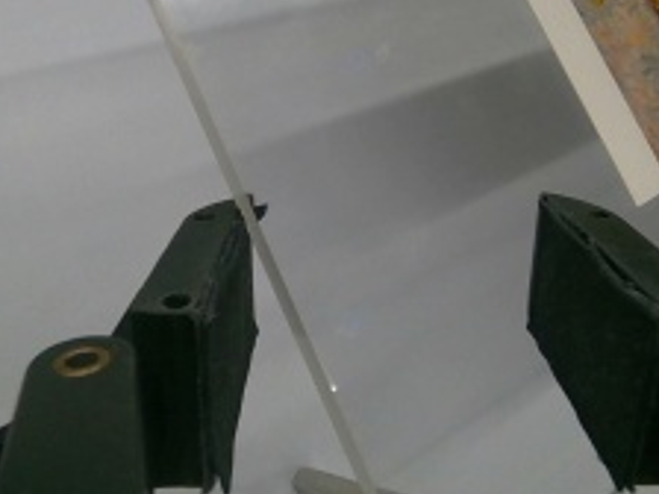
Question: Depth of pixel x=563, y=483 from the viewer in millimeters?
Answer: 166 mm.

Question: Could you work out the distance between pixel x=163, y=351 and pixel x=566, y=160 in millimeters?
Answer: 205 mm.

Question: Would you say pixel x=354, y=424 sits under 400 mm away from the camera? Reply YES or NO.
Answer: YES.

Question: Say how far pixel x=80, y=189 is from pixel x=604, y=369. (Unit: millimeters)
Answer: 157 mm.

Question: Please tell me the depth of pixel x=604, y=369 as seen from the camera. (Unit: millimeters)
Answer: 82 mm.

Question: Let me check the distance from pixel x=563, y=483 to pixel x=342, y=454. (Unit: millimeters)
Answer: 58 mm.

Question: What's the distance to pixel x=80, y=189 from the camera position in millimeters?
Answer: 190 mm.

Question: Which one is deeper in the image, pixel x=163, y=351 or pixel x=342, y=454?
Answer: Pixel x=342, y=454.

